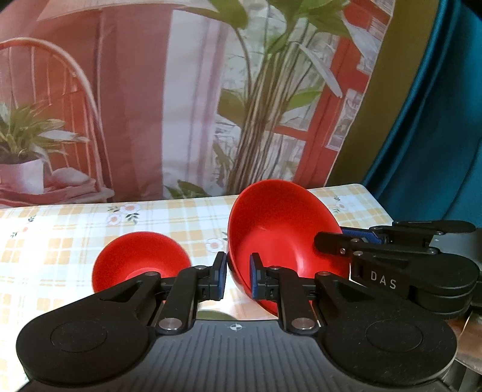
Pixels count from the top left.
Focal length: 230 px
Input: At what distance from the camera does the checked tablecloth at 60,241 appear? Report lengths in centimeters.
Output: 24.9cm
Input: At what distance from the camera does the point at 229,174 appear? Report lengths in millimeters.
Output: 435mm
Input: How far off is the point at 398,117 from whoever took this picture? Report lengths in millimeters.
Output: 465mm
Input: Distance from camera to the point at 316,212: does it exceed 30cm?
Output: No
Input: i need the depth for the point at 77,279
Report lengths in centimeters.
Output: 21.8cm
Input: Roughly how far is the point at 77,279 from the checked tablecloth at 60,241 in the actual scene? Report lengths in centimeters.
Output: 7.4cm
